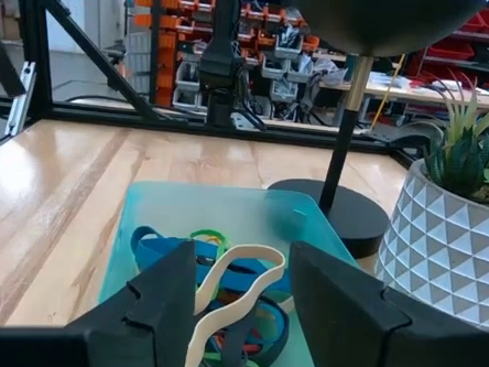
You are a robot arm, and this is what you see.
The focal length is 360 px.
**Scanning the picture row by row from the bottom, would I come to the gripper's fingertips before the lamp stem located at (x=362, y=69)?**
Yes.

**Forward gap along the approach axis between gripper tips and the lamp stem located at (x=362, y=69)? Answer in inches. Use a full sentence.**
The axial distance from the jaws to the lamp stem located at (x=362, y=69) is 11.7 inches.

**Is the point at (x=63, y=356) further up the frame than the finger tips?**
No.

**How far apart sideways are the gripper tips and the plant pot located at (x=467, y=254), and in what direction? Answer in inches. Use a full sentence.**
The off-center distance of the plant pot located at (x=467, y=254) from the gripper centerline is 6.9 inches right.

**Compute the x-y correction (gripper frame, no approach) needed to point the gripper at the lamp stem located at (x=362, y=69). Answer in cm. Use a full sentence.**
To center the lamp stem located at (x=362, y=69) on the tool axis, the gripper moves 14.9 centimeters right and 4.8 centimeters up.

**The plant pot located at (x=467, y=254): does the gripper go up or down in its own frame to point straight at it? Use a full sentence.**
In the tool frame, the vertical direction toward the plant pot located at (x=467, y=254) is down.

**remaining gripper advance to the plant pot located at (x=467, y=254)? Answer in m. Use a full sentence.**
Along where the gripper points, the separation between its tips and the plant pot located at (x=467, y=254) is 0.130 meters.

